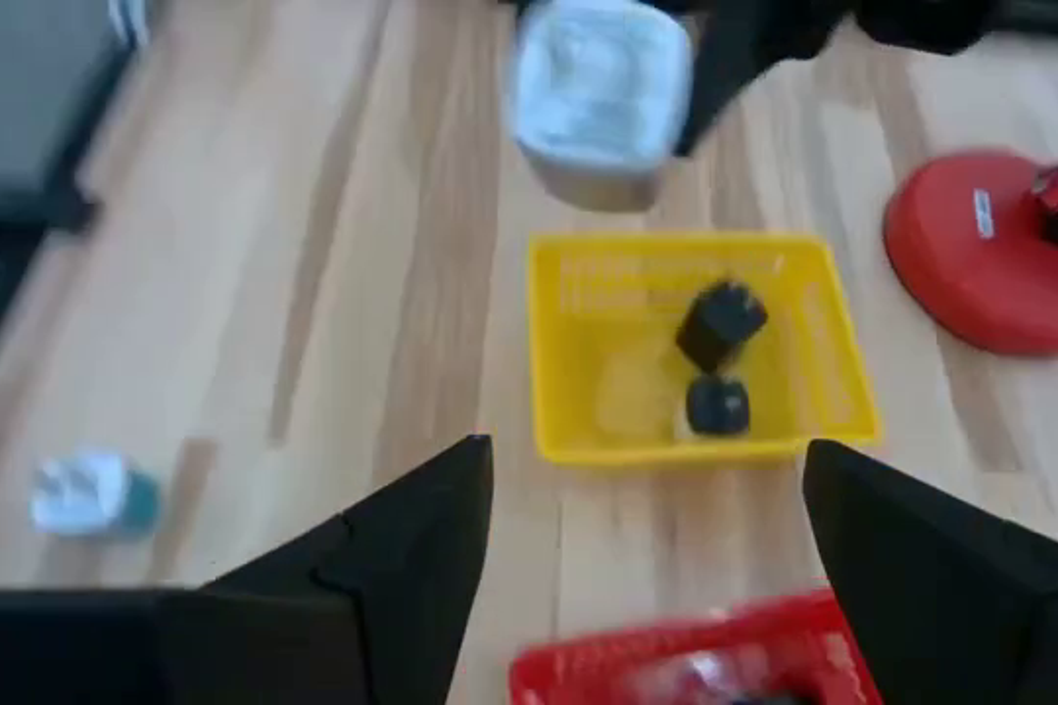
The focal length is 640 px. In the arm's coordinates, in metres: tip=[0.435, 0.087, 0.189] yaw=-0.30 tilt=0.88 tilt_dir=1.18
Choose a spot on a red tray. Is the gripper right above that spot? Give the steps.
Red tray: pixel (690, 657)
Where the gripper would land: (566, 619)
Gap right in the image ≈ 0.047 m
Gap up in the image ≈ -0.017 m
Image right, in the arm's axes = (cos(yaw), sin(yaw)) = (cos(-0.30), sin(-0.30)) = (0.955, -0.296)
Image up, in the arm's axes = (-sin(yaw), cos(yaw)) = (0.296, 0.955)
Move = gap right * image right + gap up * image up = 0.047 * (0.955, -0.296) + (-0.017) * (0.296, 0.955) = (0.040, -0.030) m
Target = tip + move = (0.435, 0.087) + (0.040, -0.030) = (0.475, 0.057) m
Length of the move = sqrt(0.040^2 + (-0.030)^2) = 0.050 m
Lined up (within 0.02 m)? 0.050 >= 0.02, so no
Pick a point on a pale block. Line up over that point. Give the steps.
Pale block: pixel (592, 81)
Where the gripper would land: (566, 619)
Gap right in the image ≈ -0.015 m (measured in the arm's xy plane; from this camera angle, the point appears right of the landing spot)
Gap up in the image ≈ 0.057 m
Image right, in the arm's axes = (cos(yaw), sin(yaw)) = (cos(-0.30), sin(-0.30)) = (0.955, -0.296)
Image up, in the arm's axes = (-sin(yaw), cos(yaw)) = (0.296, 0.955)
Move = gap right * image right + gap up * image up = -0.015 * (0.955, -0.296) + 0.057 * (0.296, 0.955) = (0.003, 0.059) m
Target = tip + move = (0.435, 0.087) + (0.003, 0.059) = (0.438, 0.146) m
Length of the move = sqrt(0.003^2 + 0.059^2) = 0.059 m
Already lined up (within 0.02 m)? 0.059 >= 0.02, so no
